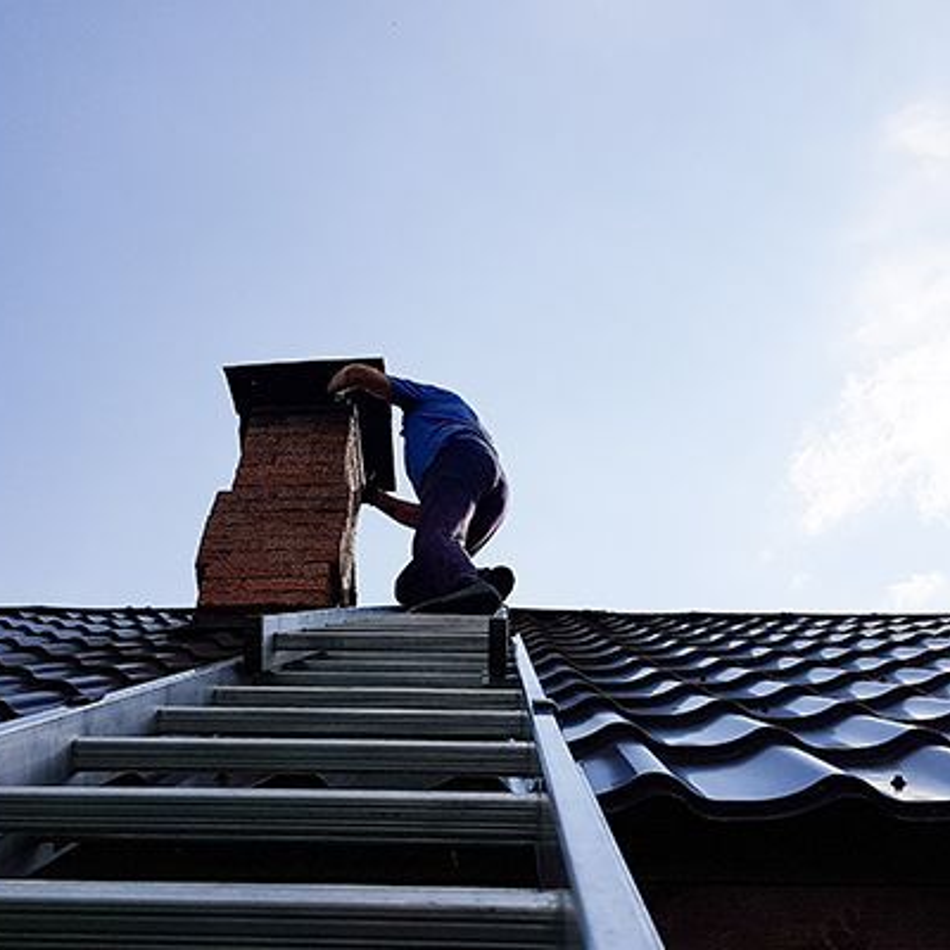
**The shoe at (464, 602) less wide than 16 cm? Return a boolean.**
true

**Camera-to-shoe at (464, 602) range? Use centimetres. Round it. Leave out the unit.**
467

